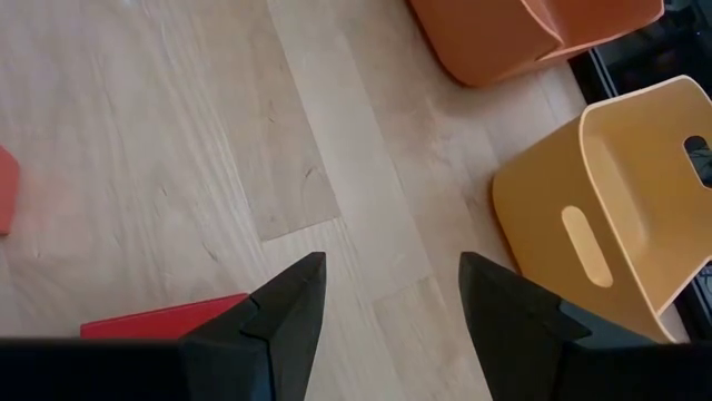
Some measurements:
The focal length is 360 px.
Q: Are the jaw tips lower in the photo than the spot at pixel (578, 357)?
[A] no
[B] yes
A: [A] no
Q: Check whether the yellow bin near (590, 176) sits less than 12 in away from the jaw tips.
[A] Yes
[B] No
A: [A] Yes
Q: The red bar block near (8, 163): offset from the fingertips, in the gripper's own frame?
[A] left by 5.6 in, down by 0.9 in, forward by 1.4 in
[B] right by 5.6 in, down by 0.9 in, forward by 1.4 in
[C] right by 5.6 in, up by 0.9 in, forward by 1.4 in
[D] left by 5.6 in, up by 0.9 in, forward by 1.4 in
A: [D] left by 5.6 in, up by 0.9 in, forward by 1.4 in
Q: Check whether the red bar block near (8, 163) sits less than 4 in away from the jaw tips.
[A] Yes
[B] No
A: [B] No
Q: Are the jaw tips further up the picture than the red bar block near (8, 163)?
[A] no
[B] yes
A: [A] no
